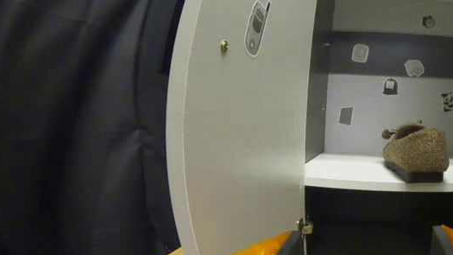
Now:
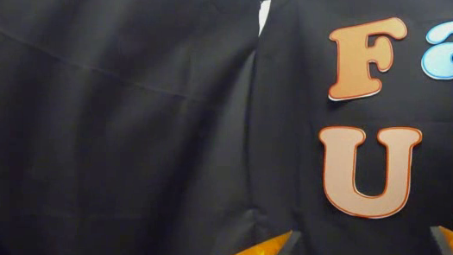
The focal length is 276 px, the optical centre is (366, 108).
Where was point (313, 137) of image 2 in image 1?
hidden
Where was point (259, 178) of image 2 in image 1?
[145, 99]
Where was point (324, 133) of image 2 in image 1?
hidden
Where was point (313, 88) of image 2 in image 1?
hidden
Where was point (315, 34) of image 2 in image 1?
out of view
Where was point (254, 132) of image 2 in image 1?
[143, 57]
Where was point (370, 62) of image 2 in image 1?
out of view
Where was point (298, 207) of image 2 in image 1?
hidden
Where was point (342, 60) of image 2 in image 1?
out of view
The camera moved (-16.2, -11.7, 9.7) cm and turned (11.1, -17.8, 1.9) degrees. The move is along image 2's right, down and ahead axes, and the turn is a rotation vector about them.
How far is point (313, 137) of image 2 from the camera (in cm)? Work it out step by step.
Match in image 1: hidden, so can't triangulate
Depth by eye ~ 97.3 cm
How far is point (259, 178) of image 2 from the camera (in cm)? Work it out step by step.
Match in image 1: (145, 99)
Lens distortion: too large to triangulate
Depth by eye ~ 88.3 cm
